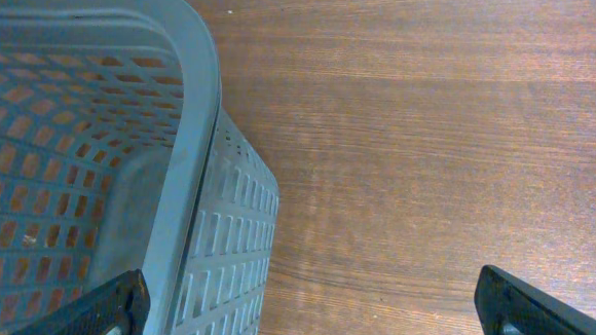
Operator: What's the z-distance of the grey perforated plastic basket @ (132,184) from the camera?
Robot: 45.2 centimeters
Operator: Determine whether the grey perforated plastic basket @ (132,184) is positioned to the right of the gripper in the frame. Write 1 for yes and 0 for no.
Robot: 0
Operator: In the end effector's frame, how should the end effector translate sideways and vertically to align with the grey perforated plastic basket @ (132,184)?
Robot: 24.9 centimeters to the left and 14.7 centimeters down
